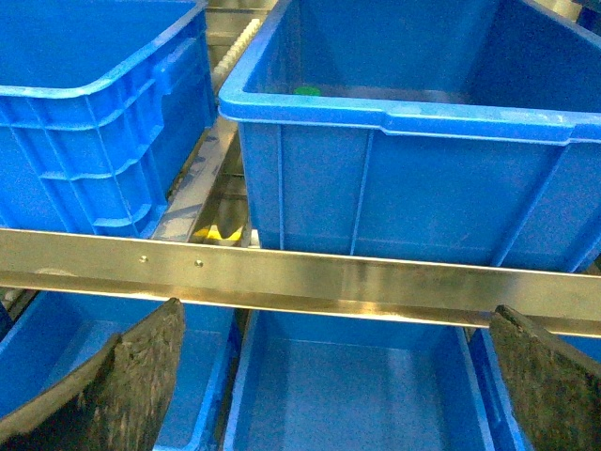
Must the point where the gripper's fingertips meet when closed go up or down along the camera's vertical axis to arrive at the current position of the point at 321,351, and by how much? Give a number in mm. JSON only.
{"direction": "down", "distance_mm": 263}

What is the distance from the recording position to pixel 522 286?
12.47 inches

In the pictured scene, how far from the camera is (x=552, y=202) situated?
0.30 meters

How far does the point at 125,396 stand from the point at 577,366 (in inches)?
3.64

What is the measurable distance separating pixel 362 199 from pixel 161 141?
0.23 meters

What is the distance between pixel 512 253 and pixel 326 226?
17.6cm

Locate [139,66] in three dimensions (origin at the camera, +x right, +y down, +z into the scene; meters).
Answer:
(-0.149, -0.153, 0.345)

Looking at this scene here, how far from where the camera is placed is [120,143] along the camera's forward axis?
332 mm

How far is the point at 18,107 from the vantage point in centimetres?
28.9

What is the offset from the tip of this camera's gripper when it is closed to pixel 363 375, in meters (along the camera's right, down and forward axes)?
(0.136, 0.309, 0.754)

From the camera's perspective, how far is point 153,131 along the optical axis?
1.242 ft

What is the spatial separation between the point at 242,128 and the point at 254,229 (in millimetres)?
122

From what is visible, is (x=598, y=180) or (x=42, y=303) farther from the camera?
(x=42, y=303)

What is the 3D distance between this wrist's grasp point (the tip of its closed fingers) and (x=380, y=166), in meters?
0.21

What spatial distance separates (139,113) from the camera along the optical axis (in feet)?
1.15

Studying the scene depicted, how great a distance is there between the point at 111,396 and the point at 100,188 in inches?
12.39

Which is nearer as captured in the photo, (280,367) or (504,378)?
(504,378)

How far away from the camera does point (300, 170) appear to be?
301 millimetres

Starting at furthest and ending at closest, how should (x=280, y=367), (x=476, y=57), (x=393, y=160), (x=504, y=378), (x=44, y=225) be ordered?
1. (x=280, y=367)
2. (x=476, y=57)
3. (x=44, y=225)
4. (x=393, y=160)
5. (x=504, y=378)

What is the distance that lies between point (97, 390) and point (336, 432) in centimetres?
79.5

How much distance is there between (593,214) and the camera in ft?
1.01

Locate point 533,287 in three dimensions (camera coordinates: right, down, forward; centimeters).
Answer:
(19.8, 4.8, 31.6)

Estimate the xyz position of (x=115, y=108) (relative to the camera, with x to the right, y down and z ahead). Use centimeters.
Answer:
(-15.7, -10.3, 31.5)

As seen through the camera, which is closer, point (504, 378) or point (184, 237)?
point (504, 378)

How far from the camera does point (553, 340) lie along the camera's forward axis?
0.09 m

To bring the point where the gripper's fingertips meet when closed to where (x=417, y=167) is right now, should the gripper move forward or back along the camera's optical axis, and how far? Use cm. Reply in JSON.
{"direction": "forward", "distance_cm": 18.5}

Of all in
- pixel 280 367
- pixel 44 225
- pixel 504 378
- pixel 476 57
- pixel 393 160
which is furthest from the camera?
pixel 280 367
